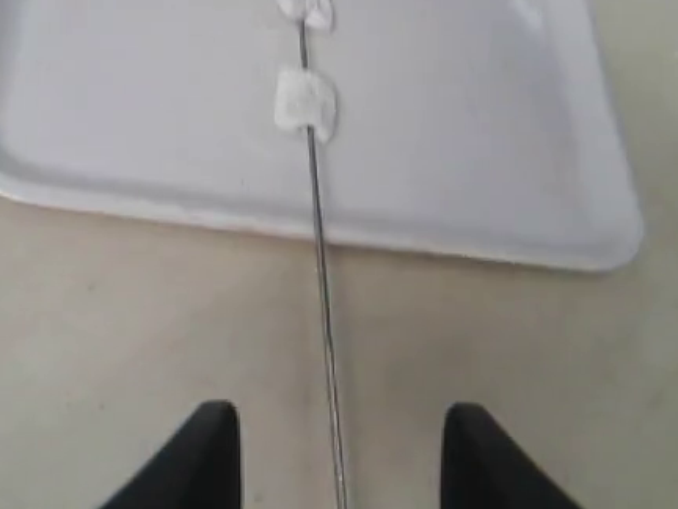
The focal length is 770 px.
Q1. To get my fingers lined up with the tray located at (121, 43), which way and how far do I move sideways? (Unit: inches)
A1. 3.0 in left.

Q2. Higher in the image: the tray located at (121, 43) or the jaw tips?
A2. The tray located at (121, 43).

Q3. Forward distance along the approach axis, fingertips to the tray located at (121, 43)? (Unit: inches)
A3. 7.0 in.

